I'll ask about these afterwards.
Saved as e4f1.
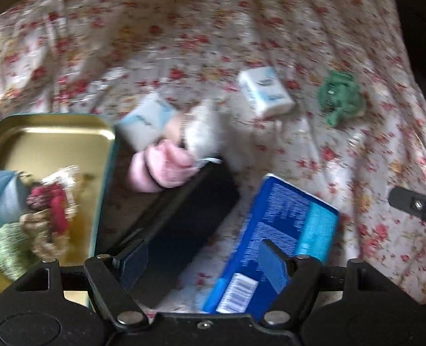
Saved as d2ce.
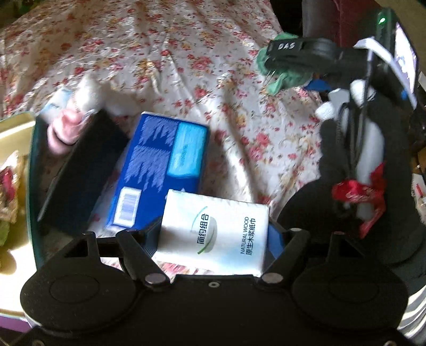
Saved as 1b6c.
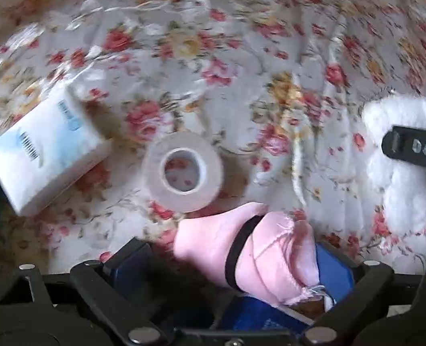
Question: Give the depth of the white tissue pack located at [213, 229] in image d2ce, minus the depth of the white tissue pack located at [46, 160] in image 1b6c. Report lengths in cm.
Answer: -3.7 centimetres

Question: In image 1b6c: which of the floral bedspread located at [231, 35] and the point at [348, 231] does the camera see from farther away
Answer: the floral bedspread located at [231, 35]

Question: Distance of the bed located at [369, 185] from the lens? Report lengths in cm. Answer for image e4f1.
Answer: 31.1 centimetres

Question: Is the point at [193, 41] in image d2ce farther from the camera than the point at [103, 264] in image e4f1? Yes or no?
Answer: yes

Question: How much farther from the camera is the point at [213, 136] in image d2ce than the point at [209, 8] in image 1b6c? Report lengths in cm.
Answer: 6.0 centimetres

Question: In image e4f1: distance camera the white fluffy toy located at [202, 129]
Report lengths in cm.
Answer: 23.0 centimetres

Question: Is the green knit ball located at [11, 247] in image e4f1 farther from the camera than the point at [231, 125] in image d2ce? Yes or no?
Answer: no

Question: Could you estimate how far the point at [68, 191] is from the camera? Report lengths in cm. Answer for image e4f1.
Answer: 23.1 centimetres

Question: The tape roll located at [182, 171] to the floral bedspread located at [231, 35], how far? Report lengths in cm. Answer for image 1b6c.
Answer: 12.4 centimetres

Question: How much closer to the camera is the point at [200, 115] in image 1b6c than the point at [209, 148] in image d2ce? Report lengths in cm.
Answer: 8.3 centimetres

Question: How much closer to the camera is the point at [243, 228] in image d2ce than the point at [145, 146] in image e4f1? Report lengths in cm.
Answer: 15.2 centimetres

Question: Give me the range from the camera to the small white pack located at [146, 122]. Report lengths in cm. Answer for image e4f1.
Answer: 27.9 centimetres

